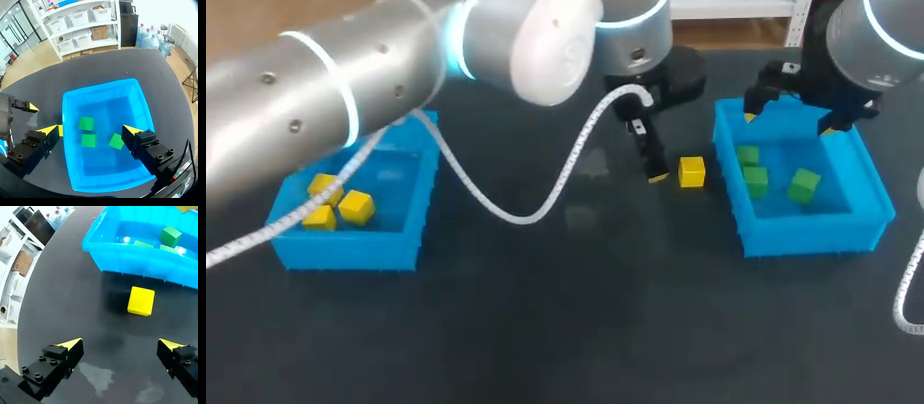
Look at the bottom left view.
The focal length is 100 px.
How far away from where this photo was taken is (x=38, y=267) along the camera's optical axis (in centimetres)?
23.9

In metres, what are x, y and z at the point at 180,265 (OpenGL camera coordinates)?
(0.089, 0.045, -0.082)

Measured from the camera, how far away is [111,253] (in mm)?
110

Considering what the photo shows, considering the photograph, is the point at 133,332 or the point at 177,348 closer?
the point at 177,348

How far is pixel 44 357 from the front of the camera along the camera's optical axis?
0.070 meters

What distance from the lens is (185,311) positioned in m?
0.120

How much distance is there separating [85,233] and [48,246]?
12.1 cm

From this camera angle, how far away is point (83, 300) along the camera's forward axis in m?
0.175

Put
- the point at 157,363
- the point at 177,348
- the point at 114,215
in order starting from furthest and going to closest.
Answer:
the point at 114,215 → the point at 157,363 → the point at 177,348

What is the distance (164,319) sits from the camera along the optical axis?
13.0 centimetres

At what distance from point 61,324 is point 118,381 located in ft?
0.456

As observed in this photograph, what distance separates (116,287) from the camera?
0.531 feet

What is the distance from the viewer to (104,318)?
15.8 cm

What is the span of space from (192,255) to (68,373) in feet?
0.887

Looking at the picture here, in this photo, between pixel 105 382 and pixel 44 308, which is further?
pixel 44 308

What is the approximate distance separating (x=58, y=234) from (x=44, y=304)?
0.220m

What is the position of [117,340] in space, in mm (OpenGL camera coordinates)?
(27, -53, -146)

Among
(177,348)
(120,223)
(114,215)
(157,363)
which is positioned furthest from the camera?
(120,223)

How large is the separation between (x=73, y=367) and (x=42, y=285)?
198 mm

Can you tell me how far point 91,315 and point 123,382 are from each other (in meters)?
0.124

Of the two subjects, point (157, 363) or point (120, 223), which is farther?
point (120, 223)

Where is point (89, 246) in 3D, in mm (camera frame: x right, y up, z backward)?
(-13, 66, -106)

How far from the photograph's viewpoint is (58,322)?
0.184 meters
